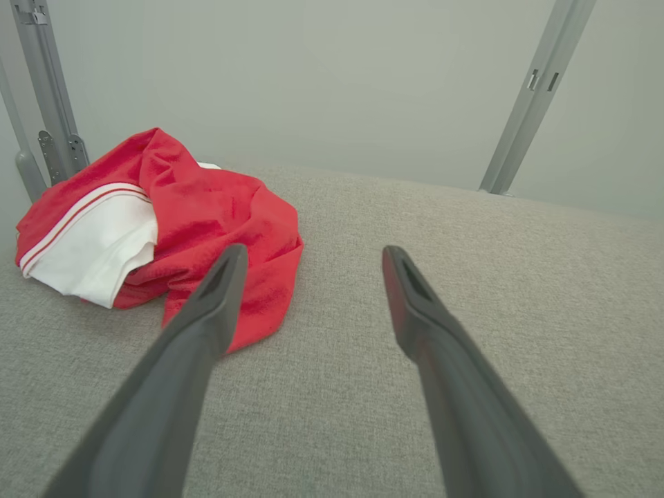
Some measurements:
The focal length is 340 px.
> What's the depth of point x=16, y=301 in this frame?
22.1 centimeters
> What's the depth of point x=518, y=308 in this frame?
27.7 centimeters
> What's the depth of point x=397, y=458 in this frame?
18.3 centimeters
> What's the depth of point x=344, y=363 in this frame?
21.8 centimeters
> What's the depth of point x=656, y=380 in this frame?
24.2 centimeters
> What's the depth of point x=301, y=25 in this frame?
62.0 centimeters
